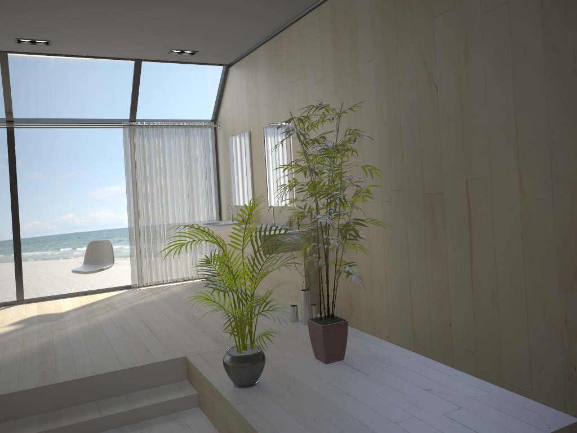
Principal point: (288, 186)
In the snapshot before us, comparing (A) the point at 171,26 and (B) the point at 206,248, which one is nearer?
(A) the point at 171,26

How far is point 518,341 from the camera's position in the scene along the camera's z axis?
8.76 ft

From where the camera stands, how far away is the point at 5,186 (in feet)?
48.1

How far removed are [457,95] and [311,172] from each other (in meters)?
0.99

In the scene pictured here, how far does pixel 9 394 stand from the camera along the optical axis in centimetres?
310

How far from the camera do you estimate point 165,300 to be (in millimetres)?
5534

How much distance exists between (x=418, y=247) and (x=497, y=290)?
66cm

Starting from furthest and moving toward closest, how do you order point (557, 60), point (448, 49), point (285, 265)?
point (448, 49), point (285, 265), point (557, 60)

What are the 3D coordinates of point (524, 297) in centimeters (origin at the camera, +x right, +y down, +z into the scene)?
(124, 58, 262)

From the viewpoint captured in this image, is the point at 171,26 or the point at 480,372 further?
the point at 171,26

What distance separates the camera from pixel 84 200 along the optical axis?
15602 millimetres

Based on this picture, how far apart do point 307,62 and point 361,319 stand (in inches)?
90.1

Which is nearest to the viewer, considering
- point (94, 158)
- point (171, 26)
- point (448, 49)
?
point (448, 49)

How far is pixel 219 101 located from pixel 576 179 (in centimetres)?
498

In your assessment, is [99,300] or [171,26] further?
[99,300]

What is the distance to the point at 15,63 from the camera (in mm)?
14873

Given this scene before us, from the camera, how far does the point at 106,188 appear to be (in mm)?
15835

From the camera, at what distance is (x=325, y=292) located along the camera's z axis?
4.45 meters

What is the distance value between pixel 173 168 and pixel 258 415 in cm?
437

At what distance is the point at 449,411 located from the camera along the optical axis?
2527mm

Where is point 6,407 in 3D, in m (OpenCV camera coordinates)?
(-1.75, 1.37, 3.10)

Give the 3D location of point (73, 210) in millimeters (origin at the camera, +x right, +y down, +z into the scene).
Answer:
(-6672, 745, 15482)

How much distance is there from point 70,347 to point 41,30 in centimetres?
286
